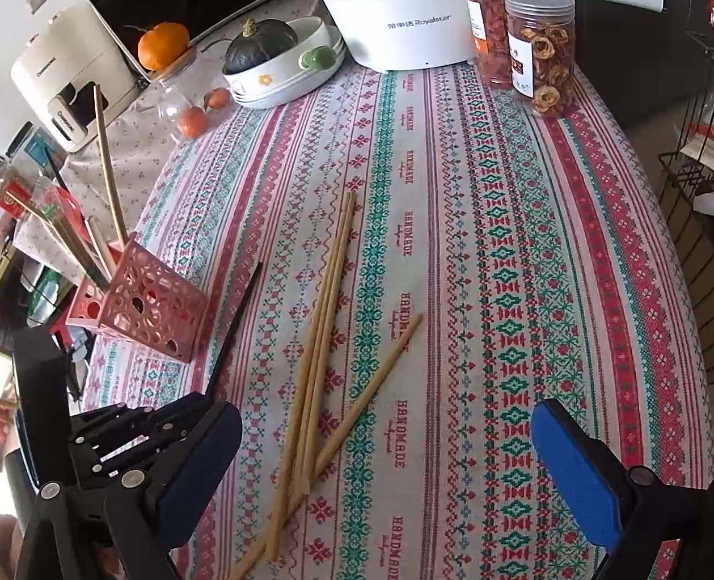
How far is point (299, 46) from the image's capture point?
1.089ft

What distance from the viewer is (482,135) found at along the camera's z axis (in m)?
0.271

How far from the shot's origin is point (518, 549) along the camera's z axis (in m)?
0.129

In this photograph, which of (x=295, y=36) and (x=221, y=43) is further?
(x=221, y=43)

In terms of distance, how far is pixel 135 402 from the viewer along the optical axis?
0.278 meters

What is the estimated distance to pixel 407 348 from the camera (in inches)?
8.34

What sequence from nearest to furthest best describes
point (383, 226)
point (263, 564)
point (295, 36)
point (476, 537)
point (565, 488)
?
point (565, 488) < point (476, 537) < point (263, 564) < point (383, 226) < point (295, 36)

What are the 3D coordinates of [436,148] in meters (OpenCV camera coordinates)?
(0.067, -0.123, 0.280)

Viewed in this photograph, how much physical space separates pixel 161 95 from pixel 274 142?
232 mm

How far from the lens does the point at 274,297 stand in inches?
10.55

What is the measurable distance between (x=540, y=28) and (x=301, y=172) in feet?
0.826

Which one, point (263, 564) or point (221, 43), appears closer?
point (263, 564)

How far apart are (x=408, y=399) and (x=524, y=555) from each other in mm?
115

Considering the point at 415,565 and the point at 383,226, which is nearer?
the point at 415,565

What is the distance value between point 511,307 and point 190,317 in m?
0.252

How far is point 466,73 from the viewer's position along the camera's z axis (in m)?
0.319

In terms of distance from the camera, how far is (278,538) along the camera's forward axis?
7.01 inches

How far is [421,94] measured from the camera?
323 millimetres

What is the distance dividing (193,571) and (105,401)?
21.1 centimetres

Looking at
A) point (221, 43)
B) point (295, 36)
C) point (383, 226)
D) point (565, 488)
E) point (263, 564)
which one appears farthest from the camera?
point (221, 43)

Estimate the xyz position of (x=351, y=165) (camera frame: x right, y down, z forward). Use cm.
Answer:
(-0.7, -11.4, 30.7)

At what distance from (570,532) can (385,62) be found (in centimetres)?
44.8

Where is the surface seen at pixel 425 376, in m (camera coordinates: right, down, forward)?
(0.040, 0.051, 0.199)
